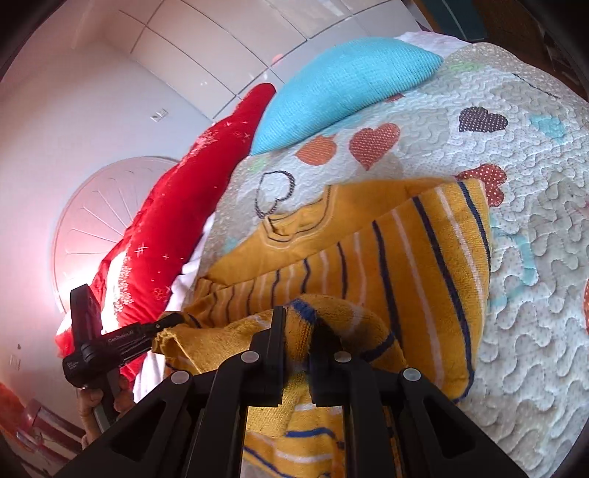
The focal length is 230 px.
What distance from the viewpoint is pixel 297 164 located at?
1.310 ft

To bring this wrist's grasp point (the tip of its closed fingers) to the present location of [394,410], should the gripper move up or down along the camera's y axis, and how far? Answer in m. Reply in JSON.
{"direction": "down", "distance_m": 0.019}

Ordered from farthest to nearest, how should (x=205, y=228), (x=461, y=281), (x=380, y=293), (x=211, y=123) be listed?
1. (x=211, y=123)
2. (x=205, y=228)
3. (x=380, y=293)
4. (x=461, y=281)

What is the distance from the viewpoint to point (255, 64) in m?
1.39

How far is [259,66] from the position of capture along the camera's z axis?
4.618 feet

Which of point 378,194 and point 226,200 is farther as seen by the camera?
point 226,200

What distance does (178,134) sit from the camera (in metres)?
1.65

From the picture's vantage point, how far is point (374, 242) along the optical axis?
0.17 m

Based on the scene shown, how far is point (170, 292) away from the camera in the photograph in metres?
0.55

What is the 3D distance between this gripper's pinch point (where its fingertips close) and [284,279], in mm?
116

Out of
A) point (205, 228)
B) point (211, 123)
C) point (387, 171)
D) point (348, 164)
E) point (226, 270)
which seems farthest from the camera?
point (211, 123)

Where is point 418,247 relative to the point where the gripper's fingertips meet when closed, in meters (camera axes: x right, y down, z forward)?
(0.091, -0.041, 0.015)

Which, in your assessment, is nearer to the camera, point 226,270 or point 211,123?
point 226,270

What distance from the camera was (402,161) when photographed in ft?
0.79

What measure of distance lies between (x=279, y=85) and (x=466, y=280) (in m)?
2.08

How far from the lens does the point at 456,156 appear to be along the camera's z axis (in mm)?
183

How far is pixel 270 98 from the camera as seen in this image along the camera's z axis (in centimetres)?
87.8

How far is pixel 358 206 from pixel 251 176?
376 millimetres

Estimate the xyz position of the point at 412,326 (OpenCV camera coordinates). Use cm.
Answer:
(7.7, 4.6, 12.2)

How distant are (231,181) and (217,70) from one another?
1.71 metres

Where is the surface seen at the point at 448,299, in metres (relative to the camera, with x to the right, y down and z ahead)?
(0.098, 0.028, 0.115)

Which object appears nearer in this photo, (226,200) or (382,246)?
(382,246)

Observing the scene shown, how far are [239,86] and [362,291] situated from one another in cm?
217.9

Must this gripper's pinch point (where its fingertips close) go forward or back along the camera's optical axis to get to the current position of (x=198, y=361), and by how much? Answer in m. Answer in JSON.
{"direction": "forward", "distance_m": 0.027}

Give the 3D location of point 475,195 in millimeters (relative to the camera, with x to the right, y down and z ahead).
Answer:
(147, -46, 131)

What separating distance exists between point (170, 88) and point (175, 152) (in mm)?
861

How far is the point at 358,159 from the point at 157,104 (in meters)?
2.18
